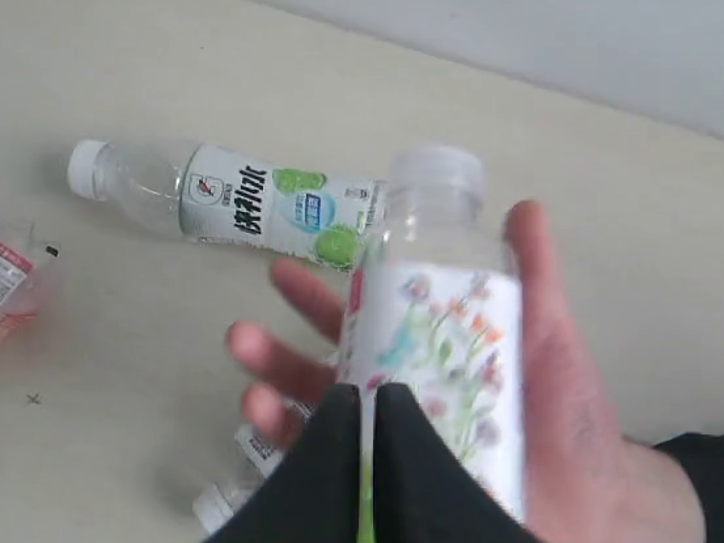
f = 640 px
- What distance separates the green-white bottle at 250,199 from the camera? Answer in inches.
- Roughly 16.6 in from the viewpoint.
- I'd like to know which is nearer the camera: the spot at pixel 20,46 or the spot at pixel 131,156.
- Closer: the spot at pixel 131,156
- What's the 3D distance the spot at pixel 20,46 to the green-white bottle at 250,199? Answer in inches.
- ~10.8 in
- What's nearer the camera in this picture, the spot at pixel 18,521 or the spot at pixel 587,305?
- The spot at pixel 18,521 is nearer.
